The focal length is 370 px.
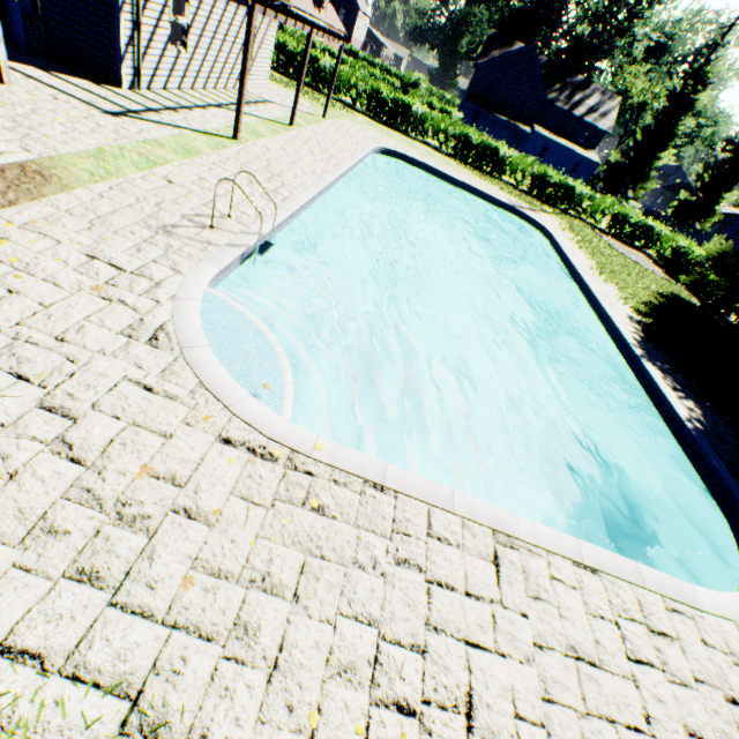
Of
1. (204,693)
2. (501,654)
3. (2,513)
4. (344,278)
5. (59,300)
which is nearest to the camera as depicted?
(204,693)

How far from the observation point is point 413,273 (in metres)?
15.3

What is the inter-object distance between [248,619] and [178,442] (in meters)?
1.67

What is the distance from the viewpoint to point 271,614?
2.81 meters

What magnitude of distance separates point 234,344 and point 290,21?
1172cm

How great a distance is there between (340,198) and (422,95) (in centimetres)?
3226

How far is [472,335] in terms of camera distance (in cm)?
1277

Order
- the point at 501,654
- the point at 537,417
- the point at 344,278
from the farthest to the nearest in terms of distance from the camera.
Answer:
the point at 344,278, the point at 537,417, the point at 501,654

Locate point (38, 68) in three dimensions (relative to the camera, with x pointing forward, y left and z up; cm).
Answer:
(906, 811, 738)

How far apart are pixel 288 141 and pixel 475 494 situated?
12.7m

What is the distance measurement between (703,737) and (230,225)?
9006 mm

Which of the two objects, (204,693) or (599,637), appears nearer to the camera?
(204,693)

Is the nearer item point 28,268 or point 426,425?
point 28,268

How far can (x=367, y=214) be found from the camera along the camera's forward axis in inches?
765

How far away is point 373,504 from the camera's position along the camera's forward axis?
3.82 metres

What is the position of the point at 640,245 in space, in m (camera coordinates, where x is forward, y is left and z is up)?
(27.03, -19.81, 9.08)

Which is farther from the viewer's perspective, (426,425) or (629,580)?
(426,425)

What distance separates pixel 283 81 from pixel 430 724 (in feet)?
91.3

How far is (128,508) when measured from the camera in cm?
296

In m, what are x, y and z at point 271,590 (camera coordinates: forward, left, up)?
(2.92, 0.77, -1.75)

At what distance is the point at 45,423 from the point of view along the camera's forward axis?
3199 millimetres

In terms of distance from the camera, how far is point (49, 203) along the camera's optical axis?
5398mm

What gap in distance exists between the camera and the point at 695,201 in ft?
182
